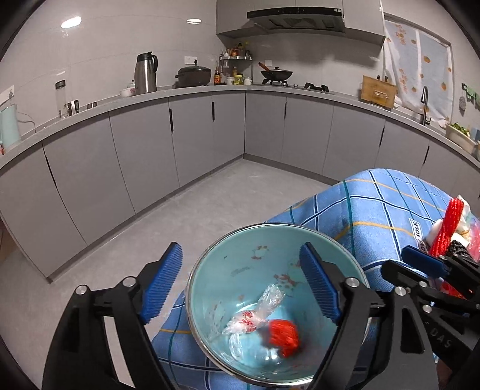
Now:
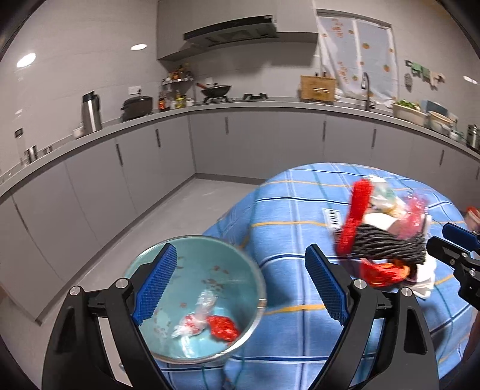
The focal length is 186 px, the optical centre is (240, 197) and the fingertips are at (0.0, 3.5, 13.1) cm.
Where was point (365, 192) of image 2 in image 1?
[459, 211]
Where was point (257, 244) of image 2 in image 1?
[361, 245]
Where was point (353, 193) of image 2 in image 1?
[447, 210]
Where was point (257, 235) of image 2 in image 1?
[361, 235]
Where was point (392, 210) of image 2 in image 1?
[465, 233]
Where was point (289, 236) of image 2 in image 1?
[390, 241]
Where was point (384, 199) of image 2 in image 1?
[464, 221]
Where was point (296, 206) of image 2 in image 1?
[387, 210]
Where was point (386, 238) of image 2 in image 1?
[468, 258]
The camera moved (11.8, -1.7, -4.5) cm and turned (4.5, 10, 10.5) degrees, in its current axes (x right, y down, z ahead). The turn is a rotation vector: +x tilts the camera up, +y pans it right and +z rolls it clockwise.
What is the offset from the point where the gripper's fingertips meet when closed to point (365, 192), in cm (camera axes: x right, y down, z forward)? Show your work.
In image 1: (459, 211)
Lens distortion: too large to triangulate
Depth by eye ≈ 21.1 cm
Right of the camera ≈ 17.1 cm
Down from the camera ≈ -0.7 cm
From the fingertips = (right, down, depth) - fingertips = (17.1, -0.7, 21.1) - (0.0, 3.5, 13.1) = (17.1, -4.2, 8.0) cm
Would closing now pinch that exact spot? no
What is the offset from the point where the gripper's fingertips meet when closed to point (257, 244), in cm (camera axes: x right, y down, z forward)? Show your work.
In image 1: (361, 245)
Lens distortion: too large to triangulate
Depth by eye ≈ 28.6 cm
Right of the camera ≈ 2.7 cm
Down from the camera ≈ 7.6 cm
From the fingertips = (right, down, depth) - fingertips = (2.7, 7.6, 28.6) - (0.0, 3.5, 13.1) = (2.7, 4.1, 15.5) cm
Would closing now pinch that exact spot? no
